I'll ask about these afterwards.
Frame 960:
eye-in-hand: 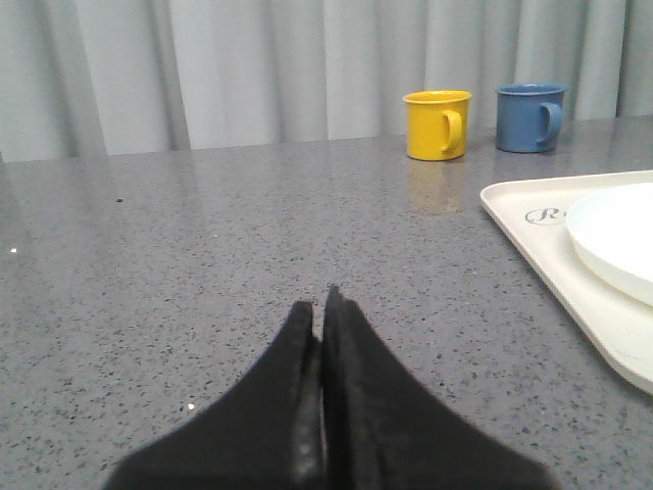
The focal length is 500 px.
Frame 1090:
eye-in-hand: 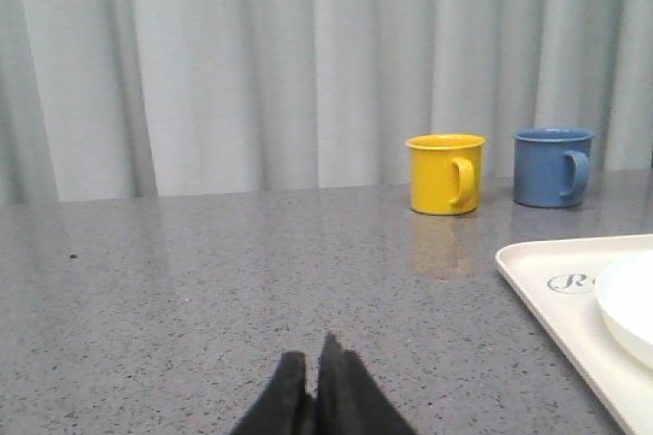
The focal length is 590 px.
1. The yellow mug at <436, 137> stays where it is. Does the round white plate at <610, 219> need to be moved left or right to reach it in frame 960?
Left
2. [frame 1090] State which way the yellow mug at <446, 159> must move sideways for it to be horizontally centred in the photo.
Left
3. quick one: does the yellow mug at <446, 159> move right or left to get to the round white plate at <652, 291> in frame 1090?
Right
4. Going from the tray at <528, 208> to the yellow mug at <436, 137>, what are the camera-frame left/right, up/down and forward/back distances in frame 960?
Left by 0.043 m, then up by 0.084 m, then forward by 0.151 m
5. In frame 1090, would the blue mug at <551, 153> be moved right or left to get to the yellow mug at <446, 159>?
Left
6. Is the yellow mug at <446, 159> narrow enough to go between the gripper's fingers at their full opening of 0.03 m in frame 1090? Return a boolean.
False
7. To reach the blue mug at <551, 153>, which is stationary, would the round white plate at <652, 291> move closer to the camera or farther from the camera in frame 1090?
Farther
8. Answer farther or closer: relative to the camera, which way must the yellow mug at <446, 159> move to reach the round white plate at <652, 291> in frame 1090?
Closer
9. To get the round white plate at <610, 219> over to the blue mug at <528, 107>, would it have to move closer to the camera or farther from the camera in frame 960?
Farther
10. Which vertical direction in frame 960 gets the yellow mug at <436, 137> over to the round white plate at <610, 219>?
Down
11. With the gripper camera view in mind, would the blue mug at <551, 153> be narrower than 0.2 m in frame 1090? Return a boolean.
True
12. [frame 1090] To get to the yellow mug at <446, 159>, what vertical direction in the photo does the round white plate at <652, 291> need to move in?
Up
